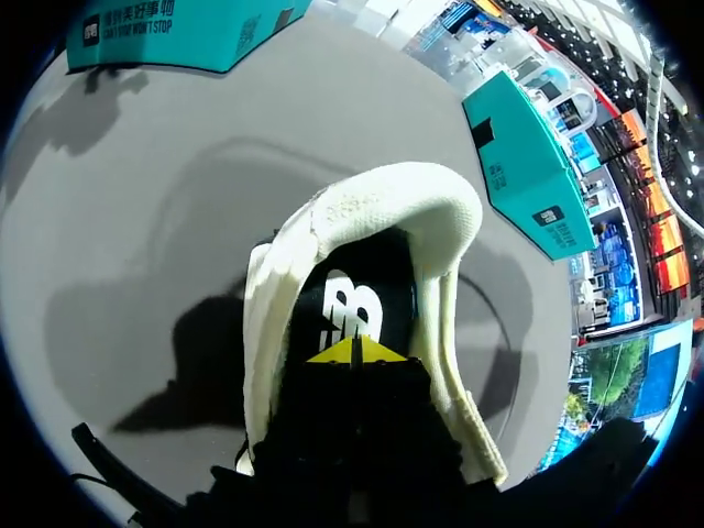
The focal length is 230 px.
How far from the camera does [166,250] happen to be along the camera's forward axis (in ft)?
0.38

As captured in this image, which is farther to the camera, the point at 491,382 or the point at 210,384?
the point at 491,382

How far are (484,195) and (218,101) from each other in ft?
1.21

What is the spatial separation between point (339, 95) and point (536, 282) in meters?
0.46

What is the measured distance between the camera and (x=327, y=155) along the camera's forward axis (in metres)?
0.19

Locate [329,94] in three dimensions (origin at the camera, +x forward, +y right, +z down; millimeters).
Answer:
(220, -32, -182)

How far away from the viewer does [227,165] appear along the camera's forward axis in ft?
0.49

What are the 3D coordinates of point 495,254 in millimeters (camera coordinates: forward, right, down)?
(287, 194, 1)

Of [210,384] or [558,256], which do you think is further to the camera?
[558,256]

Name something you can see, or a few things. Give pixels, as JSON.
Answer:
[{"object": "insole", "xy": [352, 309]}]

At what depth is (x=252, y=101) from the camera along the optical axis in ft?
0.56

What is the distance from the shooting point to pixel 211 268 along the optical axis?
12.8 centimetres

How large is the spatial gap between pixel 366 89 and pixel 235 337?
31.2 cm

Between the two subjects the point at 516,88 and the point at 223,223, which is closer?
the point at 223,223

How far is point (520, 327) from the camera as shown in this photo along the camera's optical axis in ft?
0.94

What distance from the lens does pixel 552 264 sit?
45.3 cm

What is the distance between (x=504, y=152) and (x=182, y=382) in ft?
1.55

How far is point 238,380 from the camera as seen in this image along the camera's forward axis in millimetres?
118
